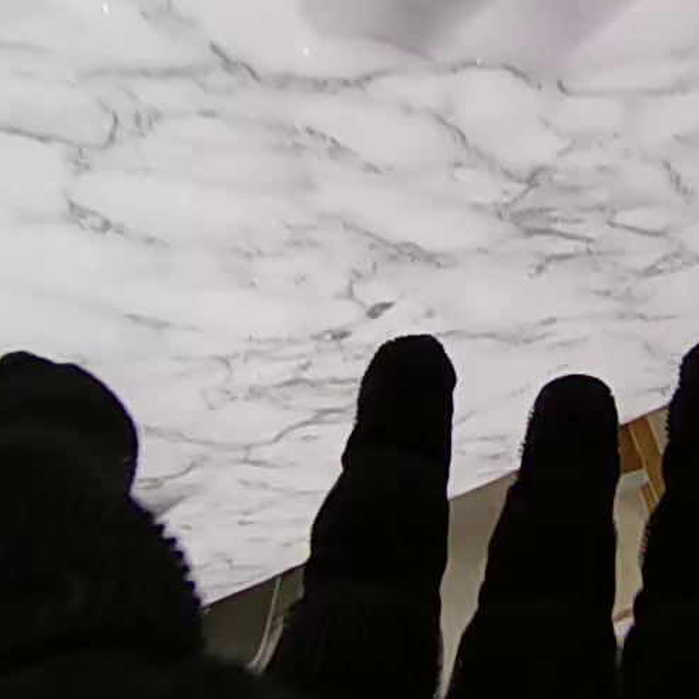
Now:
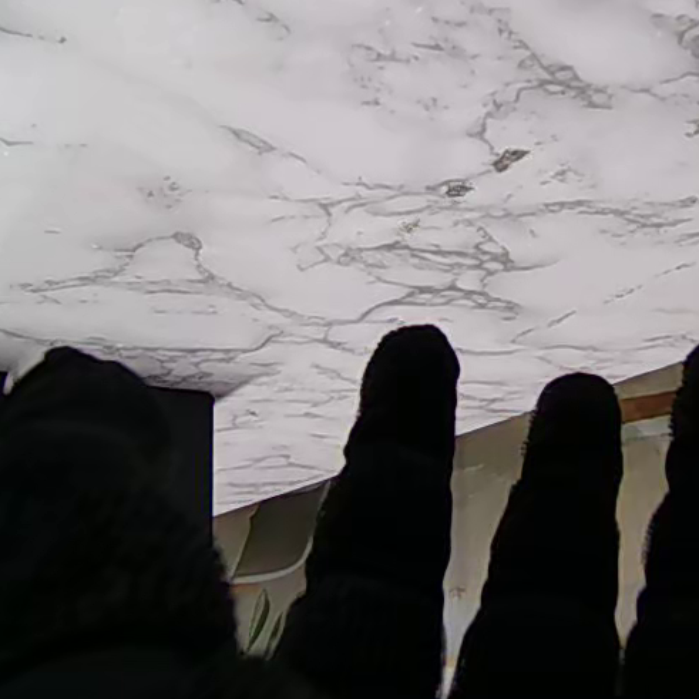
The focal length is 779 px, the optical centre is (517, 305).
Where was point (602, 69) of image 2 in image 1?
[441, 241]
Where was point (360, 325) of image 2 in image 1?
[278, 444]
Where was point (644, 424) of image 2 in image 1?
hidden
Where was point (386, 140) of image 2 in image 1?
[268, 308]
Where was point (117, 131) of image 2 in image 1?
[29, 328]
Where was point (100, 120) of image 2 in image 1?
[13, 322]
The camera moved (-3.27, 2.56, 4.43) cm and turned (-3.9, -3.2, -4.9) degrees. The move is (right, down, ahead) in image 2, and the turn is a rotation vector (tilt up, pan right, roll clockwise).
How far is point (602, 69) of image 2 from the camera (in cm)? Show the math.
Same point in image 1: (441, 241)
Lens distortion: small
Corrected for the turn = (441, 241) rotated by (3.9, 3.2, 4.9) degrees = (492, 183)
Disparity in y = 183 − 69 = 114 px
Pixels from centre = 183 − 305 = -122 px
Depth = (focal length × move down − pixels from centre × move ahead) ÷ disparity = (779 × 2.56 − (-122) × 4.43) ÷ 114 = (1994.24 − (-540.46)) ÷ 114 = 2534.7 ÷ 114 = 22.2 cm
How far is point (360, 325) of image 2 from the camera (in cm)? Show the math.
Same point in image 1: (278, 444)
Lens distortion: small
Corrected for the turn = (278, 444) rotated by (3.9, 3.2, 4.9) degrees = (318, 370)
Disparity in y = 370 − 325 = 45 px
Pixels from centre = 370 − 305 = 65 px
Depth = (focal length × move down − pixels from centre × move ahead) ÷ disparity = (779 × 2.56 − 65 × 4.43) ÷ 45 = (1994.24 − 287.95) ÷ 45 = 1706.29 ÷ 45 = 37.9 cm
